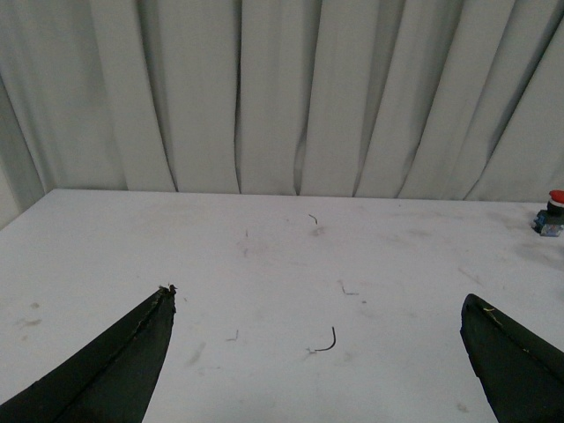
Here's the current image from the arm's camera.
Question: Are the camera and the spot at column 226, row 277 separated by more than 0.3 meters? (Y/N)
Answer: Y

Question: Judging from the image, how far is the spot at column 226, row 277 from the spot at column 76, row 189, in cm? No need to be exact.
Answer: about 41 centimeters

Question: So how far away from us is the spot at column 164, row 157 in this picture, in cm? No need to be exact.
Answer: about 64 centimeters

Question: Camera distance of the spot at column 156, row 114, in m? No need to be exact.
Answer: about 0.59 meters

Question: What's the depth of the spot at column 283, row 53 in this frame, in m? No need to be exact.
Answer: about 0.53 meters

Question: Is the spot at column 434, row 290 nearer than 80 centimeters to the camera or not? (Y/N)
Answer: Y

